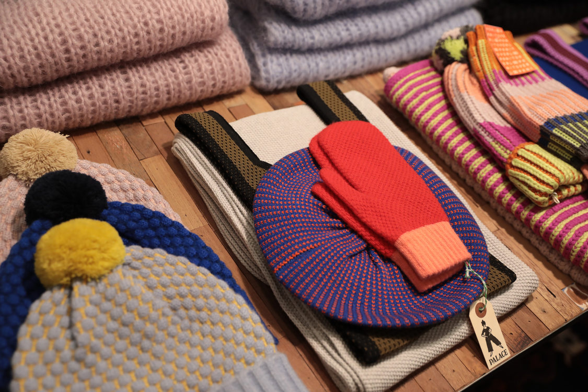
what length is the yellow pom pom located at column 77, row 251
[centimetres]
8.3 cm.
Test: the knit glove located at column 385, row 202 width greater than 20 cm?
No.
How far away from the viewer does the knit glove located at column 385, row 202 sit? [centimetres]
75.2 cm.
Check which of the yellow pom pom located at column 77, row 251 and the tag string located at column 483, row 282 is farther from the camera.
The tag string.
